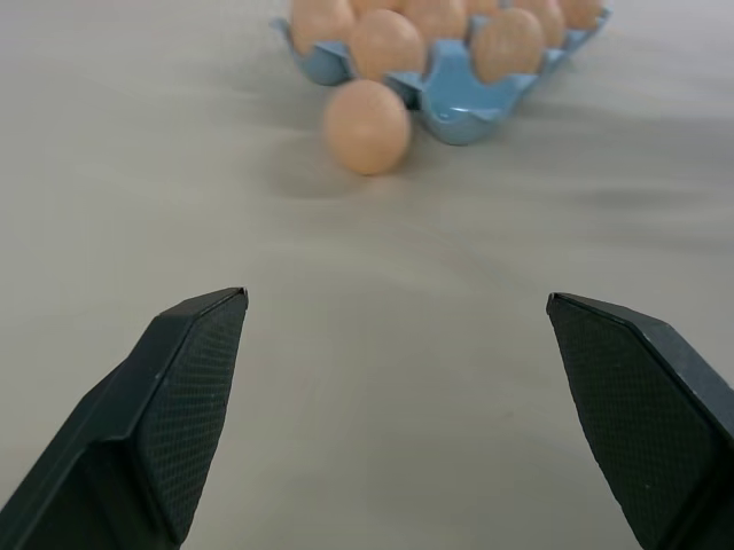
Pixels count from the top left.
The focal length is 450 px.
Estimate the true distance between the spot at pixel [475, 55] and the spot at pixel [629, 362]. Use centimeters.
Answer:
20.9
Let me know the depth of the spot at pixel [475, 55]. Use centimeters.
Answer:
23.6
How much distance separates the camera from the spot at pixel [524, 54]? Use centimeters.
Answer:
23.3
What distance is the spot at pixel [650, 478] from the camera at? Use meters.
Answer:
0.068
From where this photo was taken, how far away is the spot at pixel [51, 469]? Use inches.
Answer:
2.1
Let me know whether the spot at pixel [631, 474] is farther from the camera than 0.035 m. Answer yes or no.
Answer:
yes
